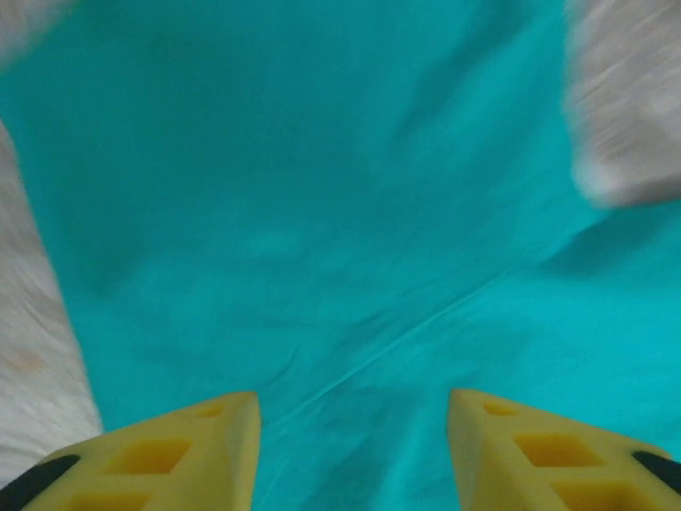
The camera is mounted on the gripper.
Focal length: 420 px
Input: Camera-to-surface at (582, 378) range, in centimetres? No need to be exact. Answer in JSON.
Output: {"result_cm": 17}
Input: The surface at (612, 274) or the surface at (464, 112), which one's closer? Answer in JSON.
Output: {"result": "surface at (464, 112)"}
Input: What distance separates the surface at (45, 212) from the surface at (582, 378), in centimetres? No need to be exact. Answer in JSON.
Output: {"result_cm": 20}
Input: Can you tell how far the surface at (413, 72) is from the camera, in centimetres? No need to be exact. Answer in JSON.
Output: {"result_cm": 13}
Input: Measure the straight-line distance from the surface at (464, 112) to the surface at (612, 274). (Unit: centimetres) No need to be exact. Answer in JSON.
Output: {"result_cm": 9}
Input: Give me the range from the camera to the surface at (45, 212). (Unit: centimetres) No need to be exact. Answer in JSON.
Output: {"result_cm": 12}
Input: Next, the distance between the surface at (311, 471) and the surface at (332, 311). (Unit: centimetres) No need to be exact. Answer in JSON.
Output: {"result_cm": 6}
